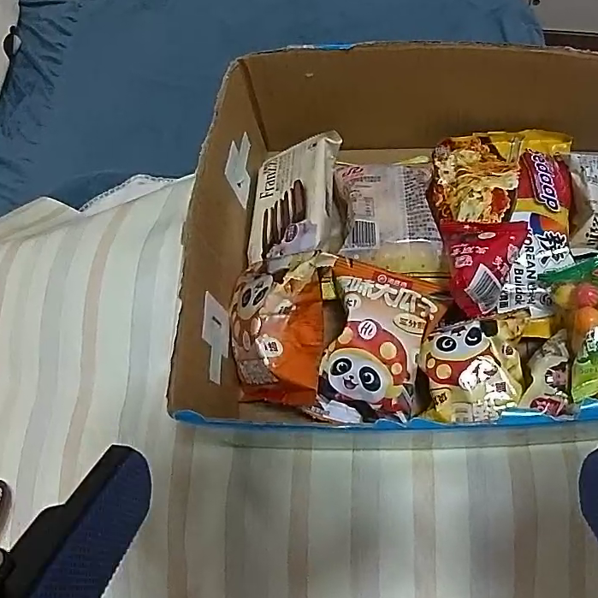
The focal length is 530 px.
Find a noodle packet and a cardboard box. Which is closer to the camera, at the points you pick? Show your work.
Noodle packet: at (370, 364), depth ≈ 30.6 cm
Cardboard box: at (393, 98), depth ≈ 37.2 cm
Comparison: 30.6 < 37.2
Closer to the camera: noodle packet
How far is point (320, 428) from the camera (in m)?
0.246
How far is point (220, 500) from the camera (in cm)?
30.9
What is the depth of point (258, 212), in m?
0.369
